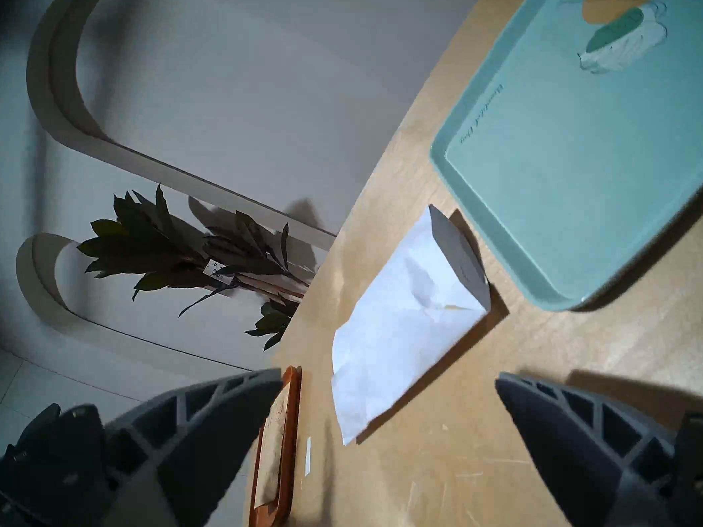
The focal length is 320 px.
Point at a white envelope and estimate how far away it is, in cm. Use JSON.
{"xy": [404, 328], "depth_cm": 20.4}
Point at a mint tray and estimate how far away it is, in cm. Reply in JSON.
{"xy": [588, 162], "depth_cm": 15.2}
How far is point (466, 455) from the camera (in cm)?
16.6
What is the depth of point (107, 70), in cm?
112.8
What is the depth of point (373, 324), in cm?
23.3
